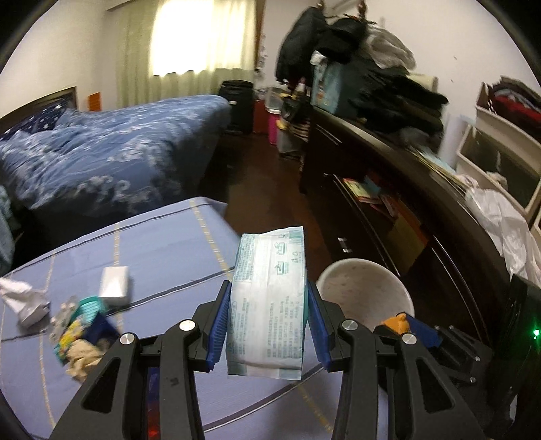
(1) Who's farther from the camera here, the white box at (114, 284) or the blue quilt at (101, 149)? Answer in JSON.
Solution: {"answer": "blue quilt"}
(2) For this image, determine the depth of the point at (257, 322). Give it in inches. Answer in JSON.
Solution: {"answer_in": 3.8}
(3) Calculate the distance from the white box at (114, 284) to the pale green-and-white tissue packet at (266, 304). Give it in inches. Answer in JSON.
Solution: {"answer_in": 8.5}
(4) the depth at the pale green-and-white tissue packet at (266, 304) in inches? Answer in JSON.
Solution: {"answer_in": 4.0}
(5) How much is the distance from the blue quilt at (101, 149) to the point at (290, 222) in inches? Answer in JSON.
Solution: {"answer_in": 39.9}
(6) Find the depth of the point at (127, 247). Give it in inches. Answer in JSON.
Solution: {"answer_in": 10.9}
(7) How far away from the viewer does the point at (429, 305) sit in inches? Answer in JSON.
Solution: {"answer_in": 13.7}
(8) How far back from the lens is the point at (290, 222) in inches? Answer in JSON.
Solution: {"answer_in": 47.2}
